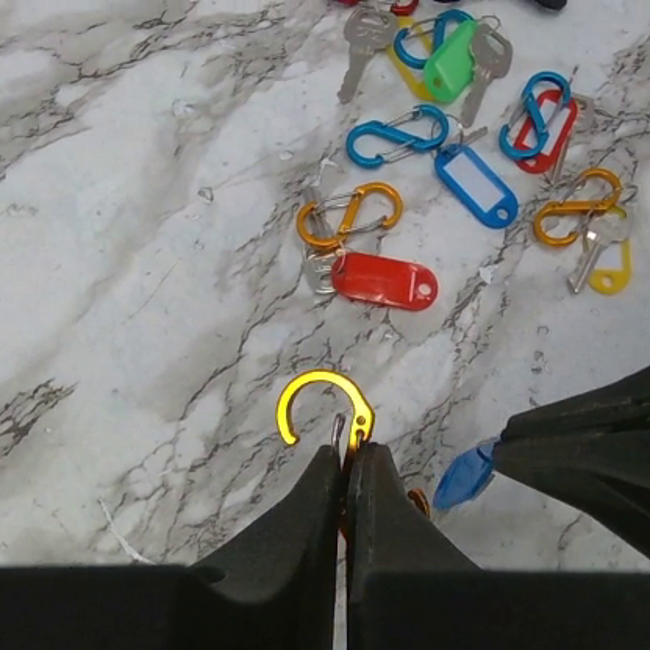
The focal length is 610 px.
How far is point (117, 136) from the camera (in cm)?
27.7
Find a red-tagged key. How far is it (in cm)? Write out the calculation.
Location: (391, 282)
Edges: (331, 271), (436, 291)
Apparent size = √((436 - 331)² + (291 - 271)²) = 107 px
True size ≈ 4.8 cm
Depth = focal length × true size / apparent size = 610 × 4.8 / 107 = 27.4 cm
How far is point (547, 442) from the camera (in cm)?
14.9
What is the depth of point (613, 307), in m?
0.291
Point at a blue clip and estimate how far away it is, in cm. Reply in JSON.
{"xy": [411, 144], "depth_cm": 29.0}
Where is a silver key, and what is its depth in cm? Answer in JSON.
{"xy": [369, 30], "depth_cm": 30.1}
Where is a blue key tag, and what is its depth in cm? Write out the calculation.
Location: (460, 167)
Edges: (441, 151), (512, 221)
Apparent size = √((512 - 441)² + (221 - 151)²) = 100 px
True size ≈ 4.8 cm
Depth = focal length × true size / apparent size = 610 × 4.8 / 100 = 29.3 cm
